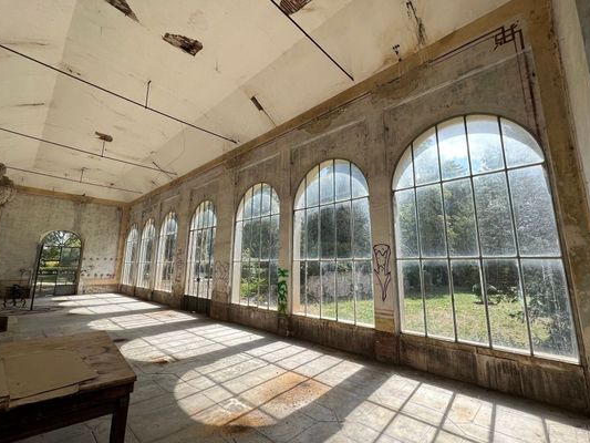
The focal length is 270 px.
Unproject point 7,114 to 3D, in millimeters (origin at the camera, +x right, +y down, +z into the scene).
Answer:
(-7717, -2867, 7085)

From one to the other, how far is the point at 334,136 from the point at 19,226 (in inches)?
635

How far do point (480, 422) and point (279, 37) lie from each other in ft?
21.3

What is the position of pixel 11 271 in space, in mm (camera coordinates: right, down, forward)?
(-13431, 2377, 12534)

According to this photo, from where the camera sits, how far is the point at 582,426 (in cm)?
280

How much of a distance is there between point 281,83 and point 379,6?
8.00 feet

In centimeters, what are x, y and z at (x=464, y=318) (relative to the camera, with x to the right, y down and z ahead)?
(244, 139, 397)

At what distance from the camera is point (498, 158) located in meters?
4.07

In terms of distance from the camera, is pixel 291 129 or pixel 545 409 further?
pixel 291 129

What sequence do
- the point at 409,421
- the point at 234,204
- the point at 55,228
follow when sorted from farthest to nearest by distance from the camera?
the point at 55,228, the point at 234,204, the point at 409,421

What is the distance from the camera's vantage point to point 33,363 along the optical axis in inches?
75.1

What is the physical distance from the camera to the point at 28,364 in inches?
74.4

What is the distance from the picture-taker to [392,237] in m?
4.85

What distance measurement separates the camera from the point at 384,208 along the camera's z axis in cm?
498

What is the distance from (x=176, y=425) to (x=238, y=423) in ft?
1.98

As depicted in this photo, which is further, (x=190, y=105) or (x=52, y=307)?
(x=52, y=307)

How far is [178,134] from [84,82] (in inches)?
110

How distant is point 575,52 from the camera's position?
266 centimetres

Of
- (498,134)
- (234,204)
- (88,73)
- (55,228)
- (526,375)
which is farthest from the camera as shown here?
(55,228)

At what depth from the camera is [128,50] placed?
555cm

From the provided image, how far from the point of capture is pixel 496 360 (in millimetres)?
3627

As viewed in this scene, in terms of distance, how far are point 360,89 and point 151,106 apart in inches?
218

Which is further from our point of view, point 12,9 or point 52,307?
point 52,307
